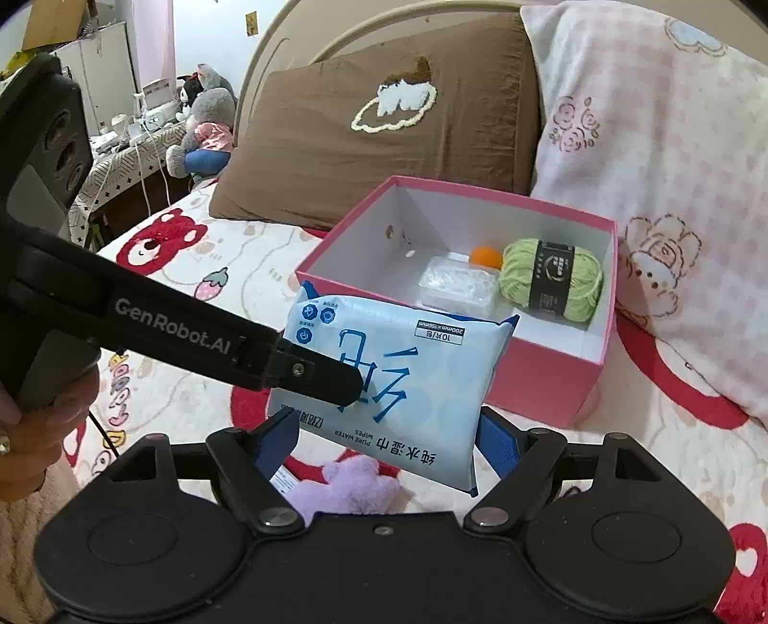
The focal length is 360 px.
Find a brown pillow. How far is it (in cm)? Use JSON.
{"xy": [300, 167], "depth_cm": 53.8}
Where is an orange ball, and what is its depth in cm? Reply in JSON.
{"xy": [486, 256], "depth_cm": 40.9}
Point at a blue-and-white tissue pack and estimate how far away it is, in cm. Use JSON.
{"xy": [425, 367], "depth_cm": 14.0}
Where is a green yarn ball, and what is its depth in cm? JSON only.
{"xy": [516, 278], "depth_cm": 35.5}
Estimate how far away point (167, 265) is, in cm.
57.8
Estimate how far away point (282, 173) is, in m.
0.560
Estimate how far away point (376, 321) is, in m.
0.151
